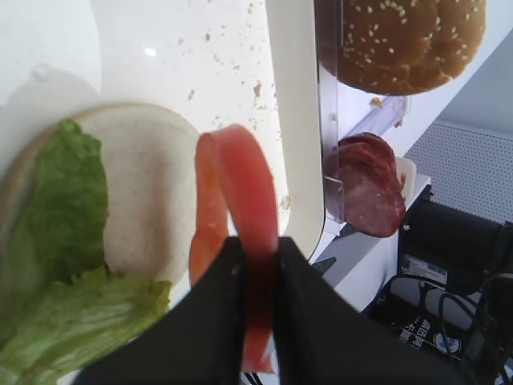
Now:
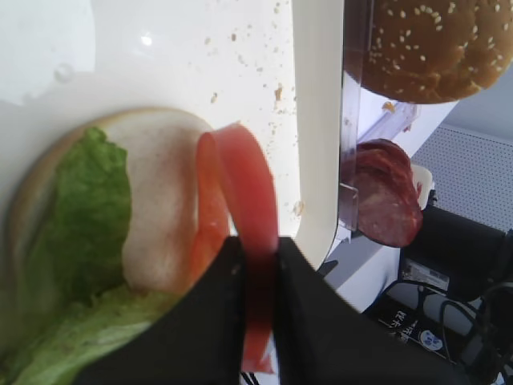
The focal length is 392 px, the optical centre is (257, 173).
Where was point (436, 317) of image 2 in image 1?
[436, 311]
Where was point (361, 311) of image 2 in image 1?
[361, 310]
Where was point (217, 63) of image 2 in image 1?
[192, 62]
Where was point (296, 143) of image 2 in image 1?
[279, 139]
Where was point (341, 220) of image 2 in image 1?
[329, 213]
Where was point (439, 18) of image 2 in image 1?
[403, 12]
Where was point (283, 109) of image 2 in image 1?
[263, 105]
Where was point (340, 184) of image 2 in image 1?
[325, 178]
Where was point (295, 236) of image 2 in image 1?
[288, 231]
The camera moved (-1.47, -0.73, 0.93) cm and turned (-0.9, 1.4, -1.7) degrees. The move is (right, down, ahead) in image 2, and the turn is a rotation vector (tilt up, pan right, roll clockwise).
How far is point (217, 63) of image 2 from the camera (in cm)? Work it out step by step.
Match in image 1: (192, 62)
Lens distortion: small
Corrected for the turn = (192, 62) rotated by (0.9, -1.4, 1.7) degrees = (185, 53)
Disparity in x = 185 - 217 = -32 px
Pixels from centre = 185 - 257 = -72 px
Depth = (focal length · move right - pixels from centre · move ahead) / disparity = (392 · (-1.47) - (-72) · 0.93) / (-32) = (-576.24 - (-66.96)) / (-32) = -509.28 / (-32) = 15.9 cm
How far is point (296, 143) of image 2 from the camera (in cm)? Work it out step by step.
Match in image 1: (279, 139)
Lens distortion: small
Corrected for the turn = (279, 139) rotated by (0.9, -1.4, 1.7) degrees = (271, 133)
Disparity in x = 271 - 296 = -25 px
Pixels from centre = 271 - 257 = 14 px
Depth = (focal length · move right - pixels from centre · move ahead) / disparity = (392 · (-1.47) - 14 · 0.93) / (-25) = (-576.24 - 13.02) / (-25) = -589.26 / (-25) = 23.6 cm
